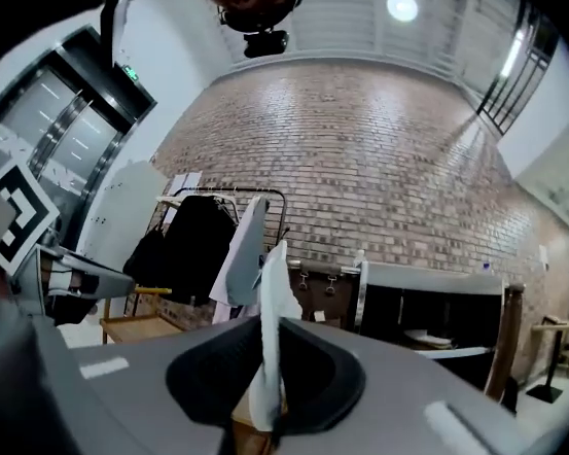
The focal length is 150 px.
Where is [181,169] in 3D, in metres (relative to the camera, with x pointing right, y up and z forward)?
(-1.233, 0.728, 1.604)

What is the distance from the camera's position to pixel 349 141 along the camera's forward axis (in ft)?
4.319

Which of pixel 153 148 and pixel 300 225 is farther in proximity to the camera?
pixel 153 148

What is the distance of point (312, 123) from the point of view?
1488mm

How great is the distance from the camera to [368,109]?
146.5 centimetres

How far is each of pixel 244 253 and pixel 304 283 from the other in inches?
10.35

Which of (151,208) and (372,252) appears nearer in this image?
(372,252)

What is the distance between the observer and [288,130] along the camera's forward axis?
1.497 meters

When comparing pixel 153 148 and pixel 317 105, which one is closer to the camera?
pixel 317 105

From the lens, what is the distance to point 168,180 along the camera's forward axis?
5.153 ft

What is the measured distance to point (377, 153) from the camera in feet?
4.006

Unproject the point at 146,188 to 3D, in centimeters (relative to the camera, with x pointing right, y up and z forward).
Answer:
(-146.8, 44.4, 129.1)

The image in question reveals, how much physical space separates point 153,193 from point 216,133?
1070 millimetres

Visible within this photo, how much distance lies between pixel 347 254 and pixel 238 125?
1.897 metres

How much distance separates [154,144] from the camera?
1.964m

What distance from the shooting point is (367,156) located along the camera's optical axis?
122.4 cm

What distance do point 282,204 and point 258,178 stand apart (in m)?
0.351

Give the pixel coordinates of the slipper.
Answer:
(273, 306)
